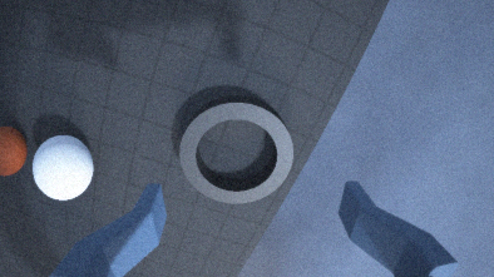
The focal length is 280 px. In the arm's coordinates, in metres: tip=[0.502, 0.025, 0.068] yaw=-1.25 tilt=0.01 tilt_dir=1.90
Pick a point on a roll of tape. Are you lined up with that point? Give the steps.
Roll of tape: at (236, 186)
Spot straight below the gripper: (245, 112)
Gap right in the picture: about -0.010 m
Gap up in the picture: about -0.074 m
Picture right, in the arm's axes = (cos(yaw), sin(yaw)) = (cos(-1.25), sin(-1.25)) = (0.315, -0.949)
Picture up, in the arm's axes = (-sin(yaw), cos(yaw)) = (0.949, 0.315)
Move = gap right * picture right + gap up * picture up = -0.010 * (0.315, -0.949) + (-0.074) * (0.949, 0.315) = (-0.073, -0.014) m
Goal = tip + move = (0.502, 0.025) + (-0.073, -0.014) = (0.429, 0.011) m
Distance to move = sqrt((-0.073)^2 + (-0.014)^2) = 0.074 m
Lined up (within 0.02 m)? 0.074 >= 0.02, so no
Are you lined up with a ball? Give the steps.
Ball: at (63, 167)
Spot straight below the gripper: (245, 112)
Gap right in the picture: about -0.169 m
Gap up in the picture: about -0.025 m
Picture right, in the arm's axes = (cos(yaw), sin(yaw)) = (cos(-1.25), sin(-1.25)) = (0.315, -0.949)
Picture up, in the arm's axes = (-sin(yaw), cos(yaw)) = (0.949, 0.315)
Move = gap right * picture right + gap up * picture up = -0.169 * (0.315, -0.949) + (-0.025) * (0.949, 0.315) = (-0.077, 0.153) m
Goal = tip + move = (0.502, 0.025) + (-0.077, 0.153) = (0.425, 0.178) m
Distance to move = sqrt((-0.077)^2 + 0.153^2) = 0.171 m
Lined up (within 0.02 m)? 0.171 >= 0.02, so no
